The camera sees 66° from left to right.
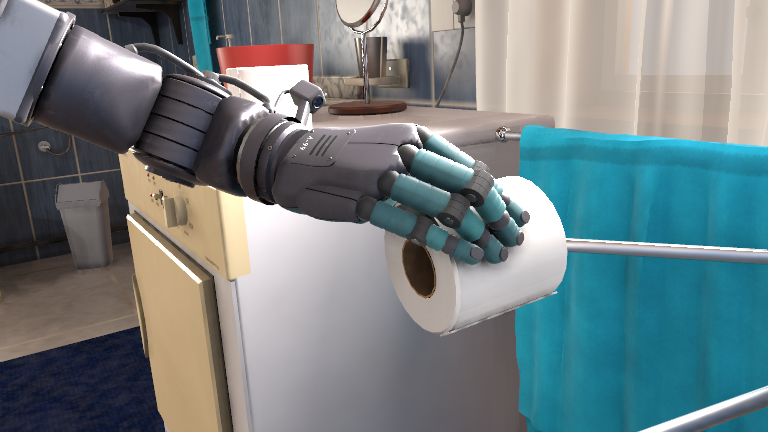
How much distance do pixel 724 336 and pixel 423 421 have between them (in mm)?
475

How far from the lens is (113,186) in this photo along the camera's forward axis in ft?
11.02

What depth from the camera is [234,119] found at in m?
0.41

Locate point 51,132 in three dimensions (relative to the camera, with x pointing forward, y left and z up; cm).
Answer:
(313.8, 175.0, 43.9)

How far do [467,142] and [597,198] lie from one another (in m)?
0.24

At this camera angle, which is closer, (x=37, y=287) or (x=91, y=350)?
(x=91, y=350)

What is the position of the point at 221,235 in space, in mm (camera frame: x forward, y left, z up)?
(686, 187, -22)

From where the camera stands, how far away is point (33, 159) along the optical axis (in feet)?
10.22

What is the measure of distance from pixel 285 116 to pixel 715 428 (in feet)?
1.75

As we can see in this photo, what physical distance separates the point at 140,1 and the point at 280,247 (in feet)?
7.80

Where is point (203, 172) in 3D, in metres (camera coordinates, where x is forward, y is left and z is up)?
(0.422, 0.128, 0.031)

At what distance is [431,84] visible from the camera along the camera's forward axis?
4.513 feet

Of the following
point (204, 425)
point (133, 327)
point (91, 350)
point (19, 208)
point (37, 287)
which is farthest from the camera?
point (19, 208)

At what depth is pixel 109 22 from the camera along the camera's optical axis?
3.19 metres

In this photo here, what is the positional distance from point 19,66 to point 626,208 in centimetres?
57.7

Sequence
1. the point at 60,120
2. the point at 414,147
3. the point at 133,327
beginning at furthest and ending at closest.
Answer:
the point at 133,327, the point at 60,120, the point at 414,147

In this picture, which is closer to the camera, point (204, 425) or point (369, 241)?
point (369, 241)

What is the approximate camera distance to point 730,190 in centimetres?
55.6

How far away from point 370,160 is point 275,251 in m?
0.39

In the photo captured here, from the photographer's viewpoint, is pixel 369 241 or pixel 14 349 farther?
pixel 14 349

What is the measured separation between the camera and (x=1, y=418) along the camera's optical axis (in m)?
1.73

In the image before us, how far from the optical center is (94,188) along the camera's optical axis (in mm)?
2962

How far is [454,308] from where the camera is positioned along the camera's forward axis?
368 millimetres
